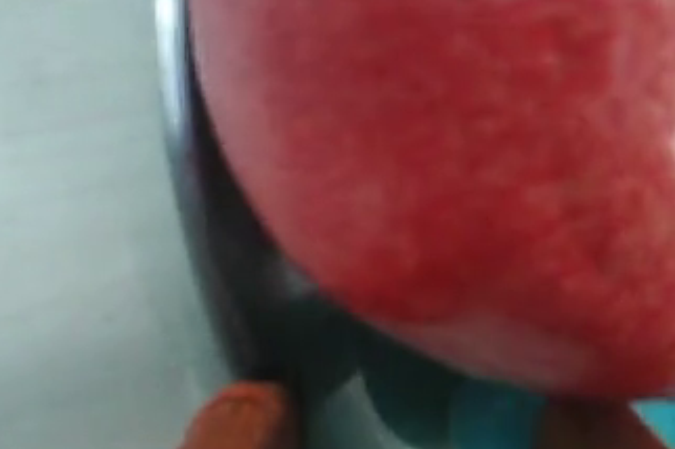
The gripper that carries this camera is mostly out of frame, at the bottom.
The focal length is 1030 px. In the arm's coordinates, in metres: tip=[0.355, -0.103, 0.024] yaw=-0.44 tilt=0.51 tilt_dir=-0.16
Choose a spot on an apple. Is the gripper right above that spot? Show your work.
Apple: pixel (592, 24)
Going straight down, the gripper lands at: (388, 400)
Gap right in the image ≈ -0.010 m (as if seen from straight overhead; perspective puts the point's pixel right of the landing spot)
Gap up in the image ≈ 0.051 m
Image right, in the arm's axes = (cos(yaw), sin(yaw)) = (cos(-0.44), sin(-0.44)) = (0.905, -0.426)
Image up, in the arm's axes = (-sin(yaw), cos(yaw)) = (0.426, 0.905)
Move = gap right × image right + gap up × image up = -0.010 × (0.905, -0.426) + 0.051 × (0.426, 0.905) = (0.013, 0.050) m
New position = tip + move = (0.355, -0.103) + (0.013, 0.050) = (0.368, -0.053) m
Distance to move = √(0.013² + 0.050²) = 0.052 m
Lined up (within 0.02 m)? 0.052 ≥ 0.02, so no
